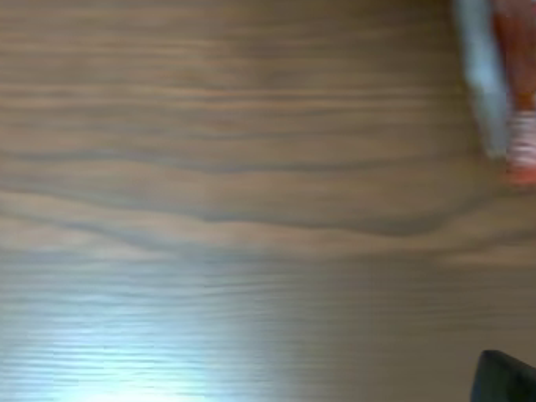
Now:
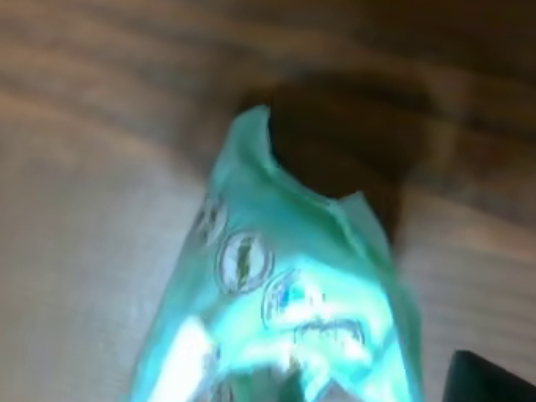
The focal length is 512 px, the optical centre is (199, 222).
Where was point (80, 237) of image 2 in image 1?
out of view
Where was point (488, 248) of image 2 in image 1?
out of view
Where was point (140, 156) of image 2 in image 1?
out of view
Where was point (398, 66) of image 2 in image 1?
out of view
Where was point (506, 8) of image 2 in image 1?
out of view
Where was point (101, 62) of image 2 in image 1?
out of view
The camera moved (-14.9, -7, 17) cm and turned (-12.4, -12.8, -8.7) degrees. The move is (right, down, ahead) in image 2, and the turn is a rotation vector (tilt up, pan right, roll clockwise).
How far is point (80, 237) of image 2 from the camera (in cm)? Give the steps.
Same point in image 1: out of view, so can't triangulate
Depth ≈ 15.8 cm
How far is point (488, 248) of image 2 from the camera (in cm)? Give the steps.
Same point in image 1: out of view, so can't triangulate
Depth ≈ 12.6 cm
